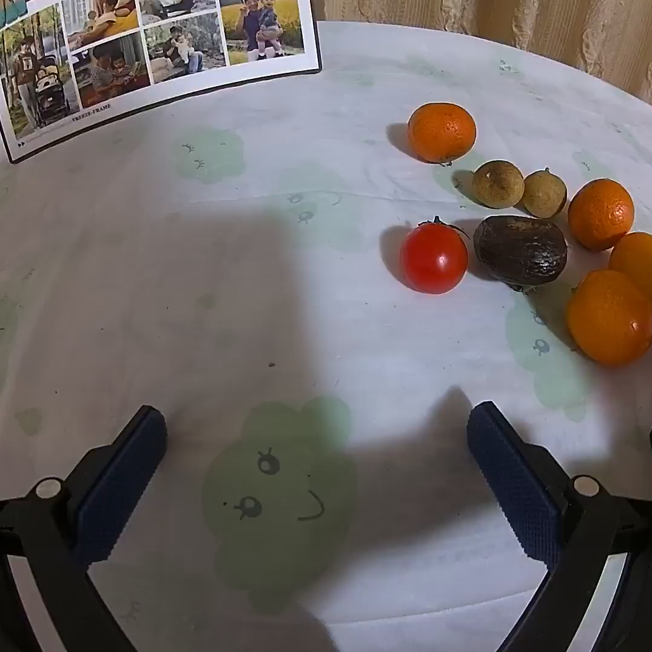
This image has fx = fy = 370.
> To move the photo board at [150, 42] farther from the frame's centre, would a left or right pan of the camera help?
right
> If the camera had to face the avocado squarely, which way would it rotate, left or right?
right
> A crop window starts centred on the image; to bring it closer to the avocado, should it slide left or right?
right
